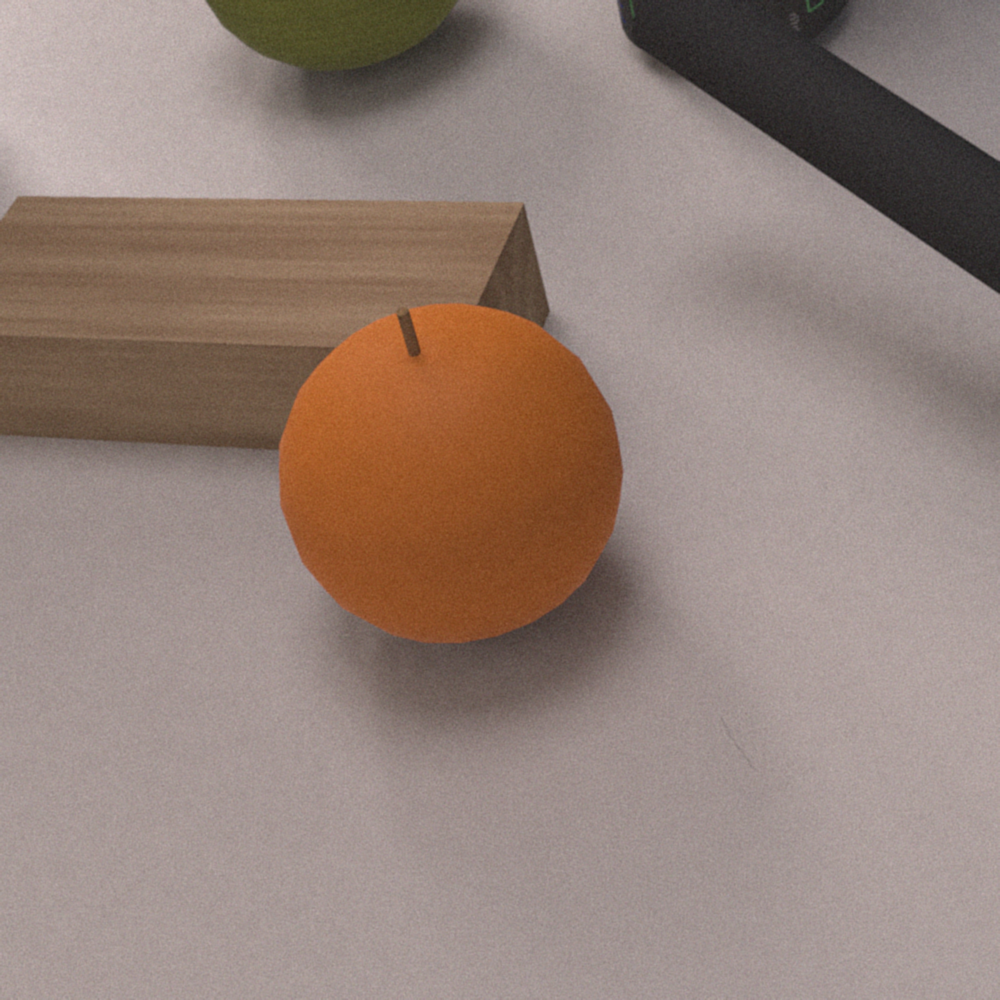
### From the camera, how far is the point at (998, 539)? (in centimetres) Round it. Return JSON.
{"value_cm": 46}

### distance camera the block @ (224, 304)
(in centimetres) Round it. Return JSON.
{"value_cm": 51}

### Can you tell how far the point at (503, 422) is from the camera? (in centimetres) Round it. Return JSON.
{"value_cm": 43}

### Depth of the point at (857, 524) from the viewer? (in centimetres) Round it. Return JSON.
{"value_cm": 47}

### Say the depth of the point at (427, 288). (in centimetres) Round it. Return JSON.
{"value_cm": 50}

